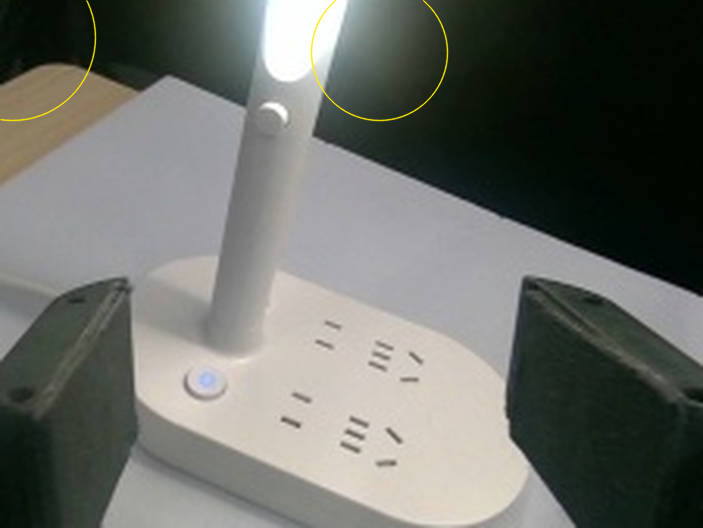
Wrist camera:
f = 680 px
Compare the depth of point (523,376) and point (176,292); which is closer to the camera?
Point (523,376)
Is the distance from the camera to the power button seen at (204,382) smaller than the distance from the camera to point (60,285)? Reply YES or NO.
YES
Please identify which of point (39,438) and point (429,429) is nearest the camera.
Point (39,438)
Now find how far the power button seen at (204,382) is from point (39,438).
0.196 m
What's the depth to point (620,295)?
0.419 m
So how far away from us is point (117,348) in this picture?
0.091 m
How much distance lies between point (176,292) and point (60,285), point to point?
0.071 m
